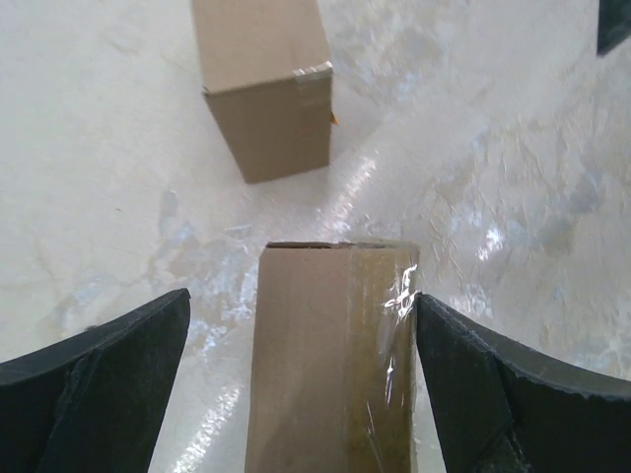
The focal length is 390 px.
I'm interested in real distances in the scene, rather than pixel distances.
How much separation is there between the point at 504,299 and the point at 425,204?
80 millimetres

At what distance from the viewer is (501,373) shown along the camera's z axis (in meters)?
0.080

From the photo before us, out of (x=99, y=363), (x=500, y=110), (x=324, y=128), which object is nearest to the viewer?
(x=99, y=363)

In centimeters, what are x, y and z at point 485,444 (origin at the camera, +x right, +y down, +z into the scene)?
(3.7, 4.7, 8.7)

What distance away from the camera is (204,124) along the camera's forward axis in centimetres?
28.4

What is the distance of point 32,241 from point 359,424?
26.6 centimetres

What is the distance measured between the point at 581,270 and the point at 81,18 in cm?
42.3

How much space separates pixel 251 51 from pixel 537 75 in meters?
0.226

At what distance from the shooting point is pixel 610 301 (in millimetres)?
246

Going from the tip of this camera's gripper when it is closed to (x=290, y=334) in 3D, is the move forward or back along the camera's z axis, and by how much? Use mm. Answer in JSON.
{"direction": "back", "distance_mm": 18}

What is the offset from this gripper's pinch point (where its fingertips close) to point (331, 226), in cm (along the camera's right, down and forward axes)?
(1.5, -3.4, 11.4)

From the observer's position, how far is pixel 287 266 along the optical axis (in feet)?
0.442

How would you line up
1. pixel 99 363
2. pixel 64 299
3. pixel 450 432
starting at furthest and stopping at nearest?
pixel 64 299 → pixel 450 432 → pixel 99 363

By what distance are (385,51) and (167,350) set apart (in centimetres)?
26.7

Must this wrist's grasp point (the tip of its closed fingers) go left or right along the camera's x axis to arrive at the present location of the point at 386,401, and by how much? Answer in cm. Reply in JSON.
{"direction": "right", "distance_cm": 2.9}

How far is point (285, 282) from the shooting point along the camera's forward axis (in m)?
0.134

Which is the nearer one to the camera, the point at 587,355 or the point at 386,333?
the point at 386,333

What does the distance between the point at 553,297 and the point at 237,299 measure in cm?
20.6

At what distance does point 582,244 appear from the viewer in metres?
0.255

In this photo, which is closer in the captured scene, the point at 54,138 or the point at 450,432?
the point at 450,432

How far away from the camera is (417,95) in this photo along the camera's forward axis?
285 mm

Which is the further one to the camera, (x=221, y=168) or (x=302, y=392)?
(x=221, y=168)

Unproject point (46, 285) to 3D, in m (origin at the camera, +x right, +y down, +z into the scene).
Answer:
(-0.187, 0.031, 0.258)

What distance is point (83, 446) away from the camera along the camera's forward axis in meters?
0.082

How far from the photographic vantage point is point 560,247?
0.255 m

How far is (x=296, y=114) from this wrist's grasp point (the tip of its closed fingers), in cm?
10.5

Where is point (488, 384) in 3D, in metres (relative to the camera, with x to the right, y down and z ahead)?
(0.037, 0.033, 0.085)
